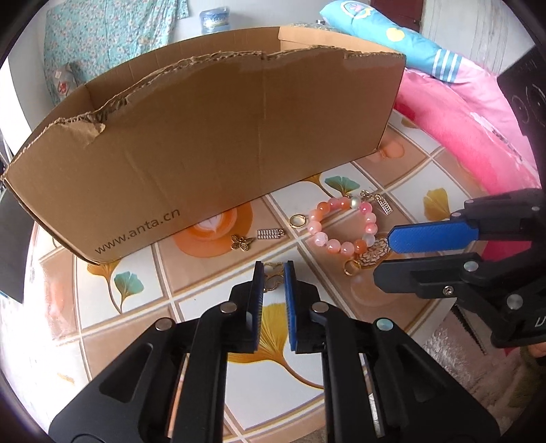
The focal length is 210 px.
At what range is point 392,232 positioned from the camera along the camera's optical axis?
0.112 meters

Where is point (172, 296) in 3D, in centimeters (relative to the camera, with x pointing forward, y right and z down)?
(12.1, -6.7, 5.2)

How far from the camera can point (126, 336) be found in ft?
0.329

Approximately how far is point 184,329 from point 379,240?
0.456ft

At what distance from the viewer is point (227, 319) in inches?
2.90

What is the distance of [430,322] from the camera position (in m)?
0.103

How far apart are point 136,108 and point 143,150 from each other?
0.024 m

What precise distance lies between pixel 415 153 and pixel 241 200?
20.8 centimetres

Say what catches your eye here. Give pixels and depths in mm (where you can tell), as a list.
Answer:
- flat gold pendant [374, 254]: 137 mm
- small gold clasp [273, 277]: 130 mm
- bracelet [345, 225]
- tiled counter [130, 317]: 109 mm
- box [222, 143]: 112 mm

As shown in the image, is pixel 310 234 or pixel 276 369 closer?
pixel 276 369

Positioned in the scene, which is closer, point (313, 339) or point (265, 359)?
point (313, 339)

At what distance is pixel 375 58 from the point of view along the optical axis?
0.344 feet

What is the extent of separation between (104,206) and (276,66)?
0.413ft

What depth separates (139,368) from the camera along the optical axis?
0.045 metres

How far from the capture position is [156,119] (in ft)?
0.262

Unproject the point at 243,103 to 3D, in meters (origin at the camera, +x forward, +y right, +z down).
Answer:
(0.098, -0.016, -0.060)

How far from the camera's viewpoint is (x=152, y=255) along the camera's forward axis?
0.138 meters

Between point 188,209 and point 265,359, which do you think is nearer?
point 265,359
